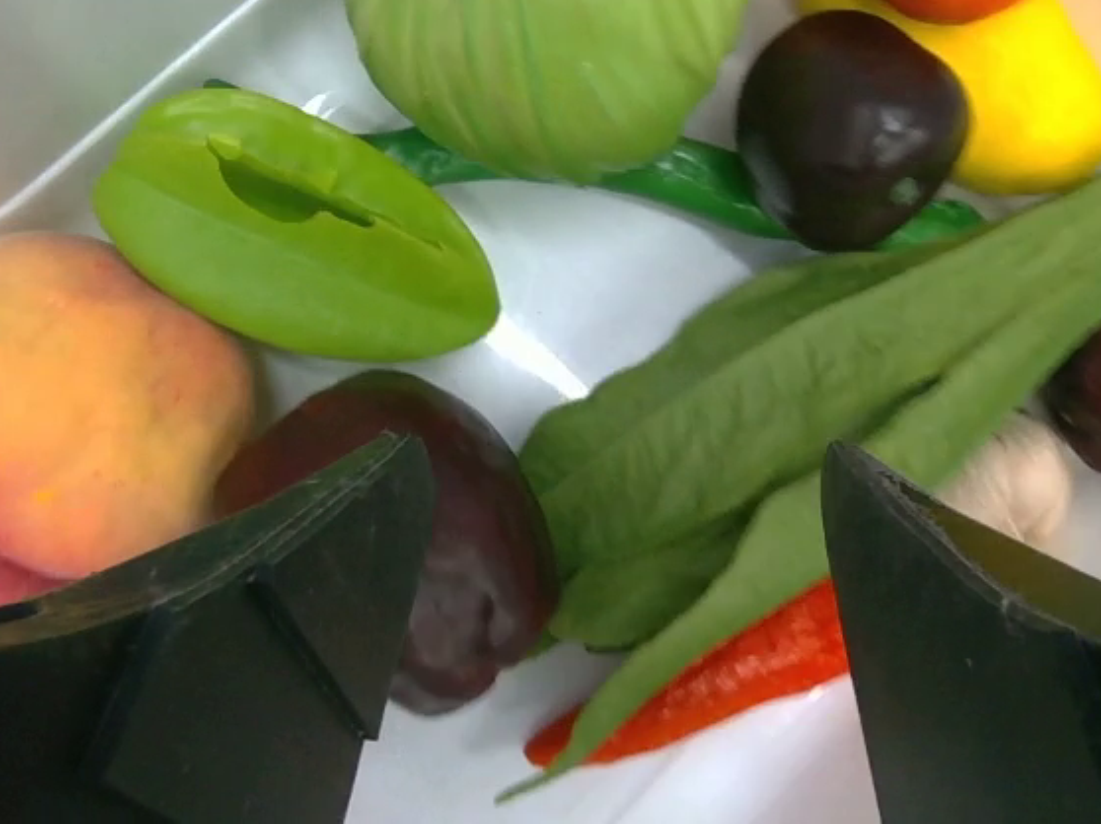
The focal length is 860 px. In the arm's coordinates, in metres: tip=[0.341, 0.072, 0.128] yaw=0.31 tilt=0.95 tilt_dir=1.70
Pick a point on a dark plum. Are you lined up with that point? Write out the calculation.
Dark plum: pixel (855, 103)
Spot straight below the gripper: (549, 429)
Offset right in the picture ≈ 0.068 m
Offset up in the picture ≈ 0.084 m
Picture right, in the arm's axes = (cos(yaw), sin(yaw)) = (cos(0.31), sin(0.31)) = (0.952, 0.305)
Picture up, in the arm's axes = (-sin(yaw), cos(yaw)) = (-0.305, 0.952)
Move = offset right · picture right + offset up · picture up = 0.068 · (0.952, 0.305) + 0.084 · (-0.305, 0.952) = (0.039, 0.101) m
New position = tip + move = (0.341, 0.072) + (0.039, 0.101) = (0.380, 0.173) m
Length of the move = √(0.039² + 0.101²) = 0.108 m
Lined up (within 0.02 m)? 0.108 ≥ 0.02, so no
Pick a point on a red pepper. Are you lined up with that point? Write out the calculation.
Red pepper: pixel (780, 657)
Spot straight below the gripper: (549, 429)
Offset right in the picture ≈ 0.069 m
Offset up in the picture ≈ -0.068 m
Picture right, in the arm's axes = (cos(yaw), sin(yaw)) = (cos(0.31), sin(0.31)) = (0.952, 0.305)
Picture up, in the arm's axes = (-sin(yaw), cos(yaw)) = (-0.305, 0.952)
Move = offset right · picture right + offset up · picture up = 0.069 · (0.952, 0.305) + (-0.068) · (-0.305, 0.952) = (0.086, -0.044) m
New position = tip + move = (0.341, 0.072) + (0.086, -0.044) = (0.427, 0.028) m
Length of the move = √(0.086² + (-0.044)²) = 0.097 m
Lined up (within 0.02 m)? 0.097 ≥ 0.02, so no
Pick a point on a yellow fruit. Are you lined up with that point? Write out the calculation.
Yellow fruit: pixel (1046, 129)
Spot straight below the gripper: (549, 429)
Offset right in the picture ≈ 0.145 m
Offset up in the picture ≈ 0.092 m
Picture right, in the arm's axes = (cos(yaw), sin(yaw)) = (cos(0.31), sin(0.31)) = (0.952, 0.305)
Picture up, in the arm's axes = (-sin(yaw), cos(yaw)) = (-0.305, 0.952)
Move = offset right · picture right + offset up · picture up = 0.145 · (0.952, 0.305) + 0.092 · (-0.305, 0.952) = (0.110, 0.132) m
New position = tip + move = (0.341, 0.072) + (0.110, 0.132) = (0.451, 0.204) m
Length of the move = √(0.110² + 0.132²) = 0.172 m
Lined up (within 0.02 m)? 0.172 ≥ 0.02, so no
